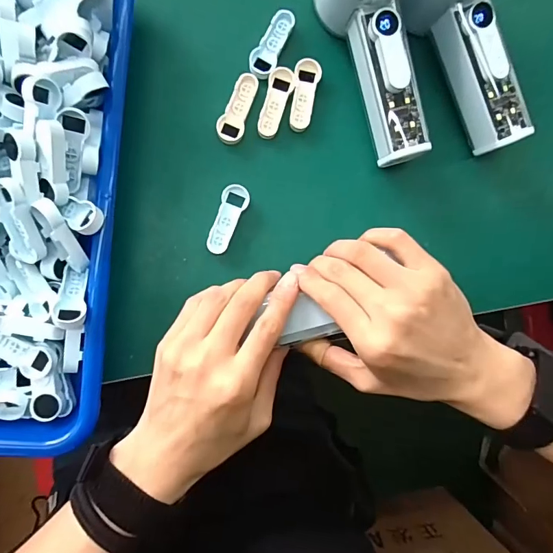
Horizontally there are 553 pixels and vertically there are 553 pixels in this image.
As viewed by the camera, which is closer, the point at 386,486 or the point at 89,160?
the point at 89,160

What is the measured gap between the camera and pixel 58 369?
25.7cm

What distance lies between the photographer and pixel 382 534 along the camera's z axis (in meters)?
0.882

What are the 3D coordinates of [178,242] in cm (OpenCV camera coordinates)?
(-7.0, -2.4, 28.4)

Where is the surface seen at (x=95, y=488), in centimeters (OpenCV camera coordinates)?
(-10.1, 11.8, 22.1)

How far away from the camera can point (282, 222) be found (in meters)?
0.296

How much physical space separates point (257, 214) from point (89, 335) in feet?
0.460

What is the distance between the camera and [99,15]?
0.256 metres

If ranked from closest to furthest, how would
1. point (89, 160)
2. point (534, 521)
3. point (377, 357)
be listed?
point (377, 357), point (89, 160), point (534, 521)

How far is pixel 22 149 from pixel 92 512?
0.206 m

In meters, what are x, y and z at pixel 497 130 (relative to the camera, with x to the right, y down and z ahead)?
(0.154, -0.102, 0.277)

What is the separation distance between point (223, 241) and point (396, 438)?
3.523 ft

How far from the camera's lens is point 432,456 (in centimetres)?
112.6

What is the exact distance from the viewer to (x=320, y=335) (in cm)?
26.6

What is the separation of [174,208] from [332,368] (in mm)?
155

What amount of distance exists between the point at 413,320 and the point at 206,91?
213 millimetres

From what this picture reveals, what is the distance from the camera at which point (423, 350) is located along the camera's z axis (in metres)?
0.217

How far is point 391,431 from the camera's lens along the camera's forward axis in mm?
1162

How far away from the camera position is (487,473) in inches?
41.59

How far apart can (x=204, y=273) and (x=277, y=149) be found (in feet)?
0.348

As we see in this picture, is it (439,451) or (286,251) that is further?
(439,451)

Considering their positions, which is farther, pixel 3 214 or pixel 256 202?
pixel 256 202

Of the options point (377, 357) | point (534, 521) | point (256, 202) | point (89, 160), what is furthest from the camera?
point (534, 521)
